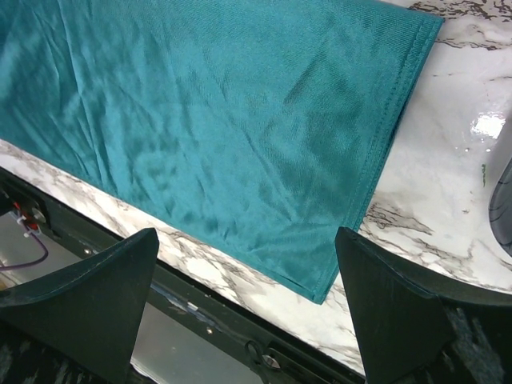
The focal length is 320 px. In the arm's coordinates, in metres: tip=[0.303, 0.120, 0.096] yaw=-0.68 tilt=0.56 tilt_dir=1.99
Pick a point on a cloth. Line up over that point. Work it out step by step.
Cloth: at (237, 119)
Spot straight below the gripper: (308, 159)
Error right in the image ≈ -0.054 m
Error up in the image ≈ 0.018 m
Image right, in the arm's axes = (cos(yaw), sin(yaw)) = (cos(-0.68), sin(-0.68)) = (0.778, -0.629)
Image up, in the arm's axes = (-sin(yaw), cos(yaw)) = (0.629, 0.778)
Move = error right × image right + error up × image up = -0.054 × (0.778, -0.629) + 0.018 × (0.629, 0.778) = (-0.031, 0.048) m
Goal = tip + move = (0.303, 0.120) + (-0.031, 0.048) = (0.272, 0.168) m
Distance to move = √((-0.031)² + 0.048²) = 0.057 m
Lined up before moving (within 0.02 m)? 0.057 ≥ 0.02, so no
